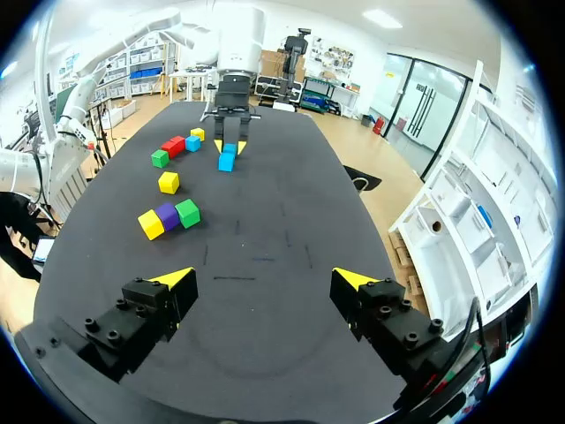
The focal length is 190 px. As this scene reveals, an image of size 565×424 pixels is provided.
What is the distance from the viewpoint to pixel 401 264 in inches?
47.44

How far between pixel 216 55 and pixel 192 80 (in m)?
2.82

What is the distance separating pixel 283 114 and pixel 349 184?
48.7 centimetres

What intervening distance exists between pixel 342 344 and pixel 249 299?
0.15 metres

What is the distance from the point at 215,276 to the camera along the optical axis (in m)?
0.24

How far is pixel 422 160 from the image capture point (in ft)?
9.04

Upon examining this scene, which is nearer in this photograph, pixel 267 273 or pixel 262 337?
pixel 262 337

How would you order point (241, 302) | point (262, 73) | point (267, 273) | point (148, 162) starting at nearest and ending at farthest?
point (241, 302) → point (267, 273) → point (148, 162) → point (262, 73)

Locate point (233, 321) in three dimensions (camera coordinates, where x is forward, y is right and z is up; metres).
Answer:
(0.199, -0.046, -0.146)

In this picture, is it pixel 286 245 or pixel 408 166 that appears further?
pixel 408 166

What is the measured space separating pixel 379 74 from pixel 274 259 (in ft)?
18.30

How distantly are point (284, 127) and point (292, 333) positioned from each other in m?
0.65

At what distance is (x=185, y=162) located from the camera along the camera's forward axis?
0.41m

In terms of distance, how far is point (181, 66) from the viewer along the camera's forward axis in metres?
3.03

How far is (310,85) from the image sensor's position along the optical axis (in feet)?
11.82

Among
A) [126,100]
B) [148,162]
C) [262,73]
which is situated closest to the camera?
[148,162]

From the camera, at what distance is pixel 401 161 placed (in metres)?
2.96

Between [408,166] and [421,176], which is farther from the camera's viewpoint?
[408,166]

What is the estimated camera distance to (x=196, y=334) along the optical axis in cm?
17.5

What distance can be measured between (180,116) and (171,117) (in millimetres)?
36

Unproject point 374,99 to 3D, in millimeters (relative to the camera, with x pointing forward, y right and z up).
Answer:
(3934, 2883, 2917)

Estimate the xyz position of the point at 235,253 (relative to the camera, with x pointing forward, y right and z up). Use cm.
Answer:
(27.1, -5.2, -7.3)

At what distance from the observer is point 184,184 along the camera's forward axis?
1.161ft
